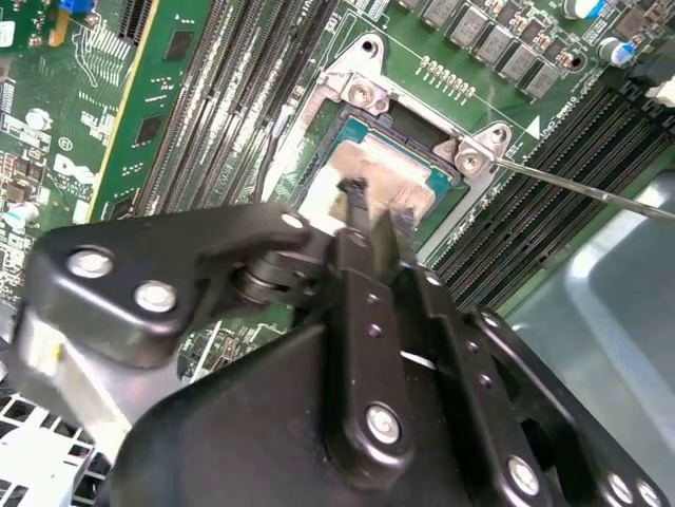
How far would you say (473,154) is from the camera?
0.489 ft

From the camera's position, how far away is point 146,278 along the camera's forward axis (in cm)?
6.9

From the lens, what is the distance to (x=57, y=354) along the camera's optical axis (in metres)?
0.062

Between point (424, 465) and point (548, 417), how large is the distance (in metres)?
0.046

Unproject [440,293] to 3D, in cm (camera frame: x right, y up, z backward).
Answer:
(3.0, -1.2, -12.0)

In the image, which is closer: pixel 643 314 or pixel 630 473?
pixel 630 473

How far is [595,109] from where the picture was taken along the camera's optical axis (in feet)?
0.464

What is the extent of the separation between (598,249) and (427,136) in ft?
0.290

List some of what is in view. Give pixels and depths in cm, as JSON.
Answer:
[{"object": "thin locking lever", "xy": [591, 191], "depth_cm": 11.0}, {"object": "cpu", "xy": [384, 169], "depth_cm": 15.2}]

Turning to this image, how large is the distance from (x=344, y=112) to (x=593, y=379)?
129 millimetres

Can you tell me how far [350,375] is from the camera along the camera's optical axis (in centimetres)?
6.8

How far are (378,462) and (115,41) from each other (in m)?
0.152

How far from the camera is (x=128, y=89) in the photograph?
0.115m

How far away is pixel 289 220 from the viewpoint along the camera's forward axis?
112mm

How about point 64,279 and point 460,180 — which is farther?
point 460,180

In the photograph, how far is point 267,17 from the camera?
13.1 cm

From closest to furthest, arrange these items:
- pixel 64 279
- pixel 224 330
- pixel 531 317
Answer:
1. pixel 64 279
2. pixel 531 317
3. pixel 224 330

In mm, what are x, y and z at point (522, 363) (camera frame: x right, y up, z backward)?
(48, -29, -106)
